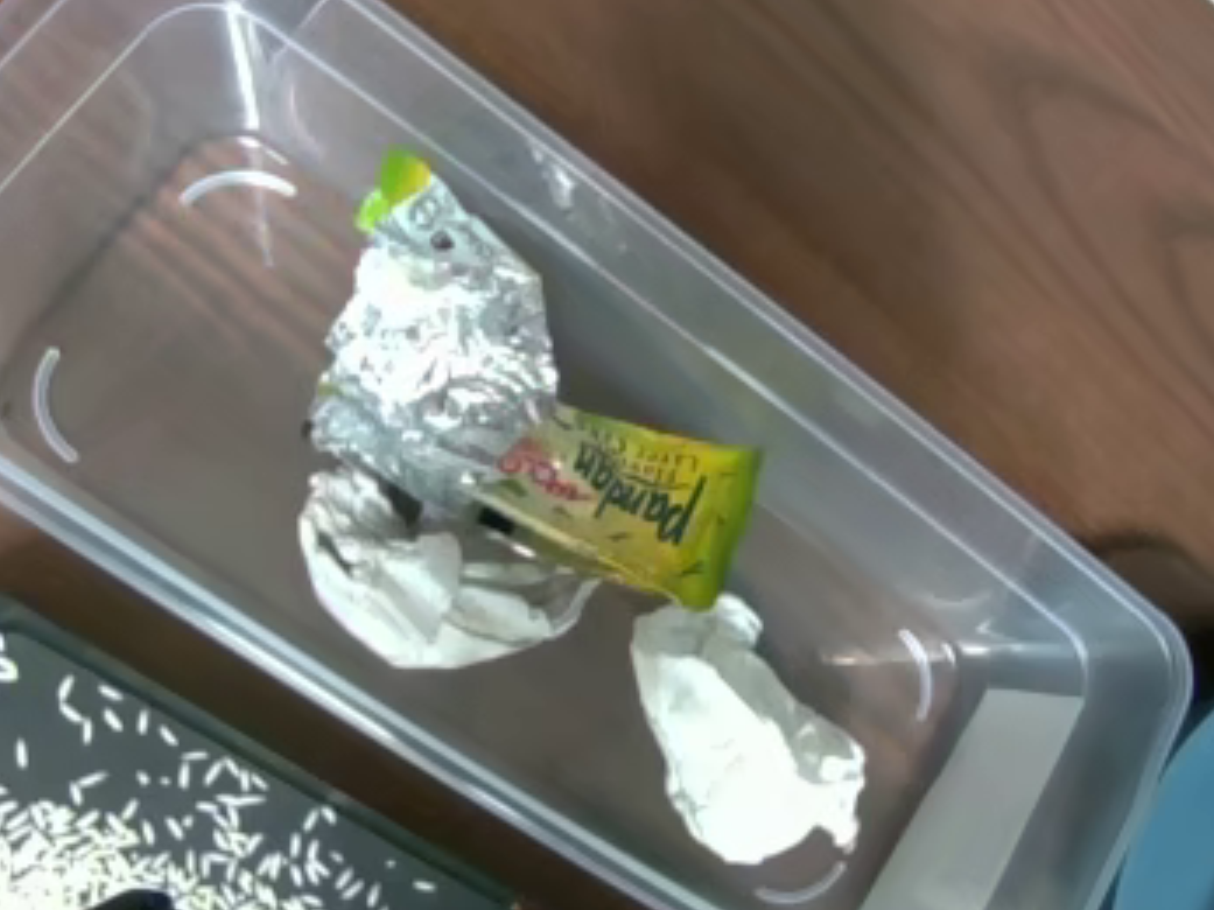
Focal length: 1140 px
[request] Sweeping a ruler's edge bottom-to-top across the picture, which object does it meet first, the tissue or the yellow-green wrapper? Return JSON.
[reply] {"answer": "the tissue"}
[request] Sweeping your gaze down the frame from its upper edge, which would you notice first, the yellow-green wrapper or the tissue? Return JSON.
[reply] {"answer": "the yellow-green wrapper"}
